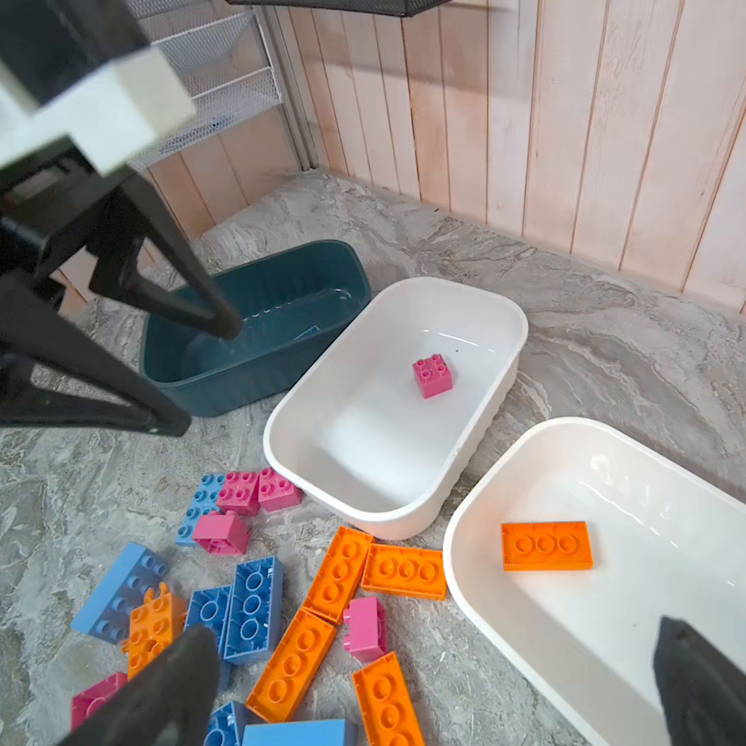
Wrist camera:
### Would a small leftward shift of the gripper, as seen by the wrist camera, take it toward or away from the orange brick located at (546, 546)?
away from

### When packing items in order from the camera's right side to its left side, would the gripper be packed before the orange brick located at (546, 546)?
no

